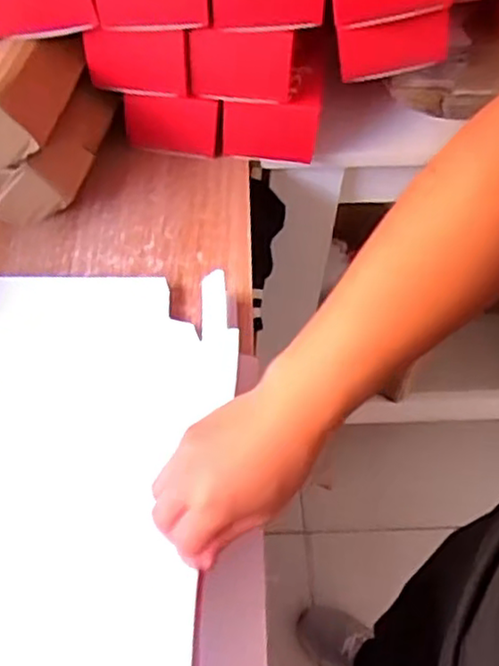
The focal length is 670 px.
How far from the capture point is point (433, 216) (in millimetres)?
352

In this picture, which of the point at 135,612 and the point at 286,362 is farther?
the point at 135,612

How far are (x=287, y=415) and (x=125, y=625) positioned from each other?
28.0 cm

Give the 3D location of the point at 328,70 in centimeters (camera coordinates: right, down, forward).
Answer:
(7.4, -24.5, 66.5)

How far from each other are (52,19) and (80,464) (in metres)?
0.362

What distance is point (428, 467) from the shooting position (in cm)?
152.2

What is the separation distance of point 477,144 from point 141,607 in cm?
43.4

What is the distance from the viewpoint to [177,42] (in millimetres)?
578

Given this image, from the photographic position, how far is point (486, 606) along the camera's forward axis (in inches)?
15.72

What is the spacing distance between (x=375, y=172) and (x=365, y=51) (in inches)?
6.42

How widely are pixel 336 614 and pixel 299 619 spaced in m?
0.067

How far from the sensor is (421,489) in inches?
60.56

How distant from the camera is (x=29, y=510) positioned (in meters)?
0.562

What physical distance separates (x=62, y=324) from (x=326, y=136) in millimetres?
354

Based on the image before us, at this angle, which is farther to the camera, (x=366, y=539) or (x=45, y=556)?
(x=366, y=539)

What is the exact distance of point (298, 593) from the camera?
1.207m

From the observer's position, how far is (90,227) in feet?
2.077

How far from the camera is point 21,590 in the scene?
53.9 cm

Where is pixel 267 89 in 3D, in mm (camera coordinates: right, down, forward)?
(15, -215, 625)

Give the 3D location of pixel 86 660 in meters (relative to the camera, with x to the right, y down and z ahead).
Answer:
(-0.134, 0.268, 0.520)

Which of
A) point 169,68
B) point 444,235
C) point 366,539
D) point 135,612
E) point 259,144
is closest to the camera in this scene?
point 444,235

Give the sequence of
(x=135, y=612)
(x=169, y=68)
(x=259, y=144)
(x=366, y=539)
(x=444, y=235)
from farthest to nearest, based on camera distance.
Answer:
1. (x=366, y=539)
2. (x=259, y=144)
3. (x=169, y=68)
4. (x=135, y=612)
5. (x=444, y=235)

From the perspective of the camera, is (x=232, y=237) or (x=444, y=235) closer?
(x=444, y=235)
